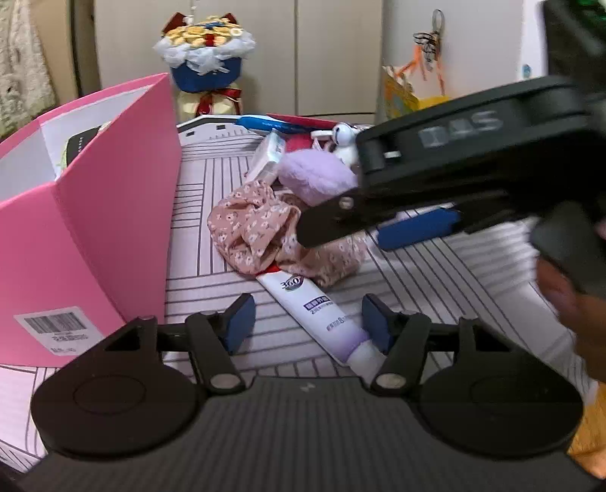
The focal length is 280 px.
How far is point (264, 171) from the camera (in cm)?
25.2
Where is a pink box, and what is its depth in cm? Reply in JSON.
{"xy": [85, 238], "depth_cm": 7.9}
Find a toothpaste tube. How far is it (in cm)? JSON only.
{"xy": [345, 340], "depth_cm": 13.8}
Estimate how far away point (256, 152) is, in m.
0.284
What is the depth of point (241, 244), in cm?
18.1
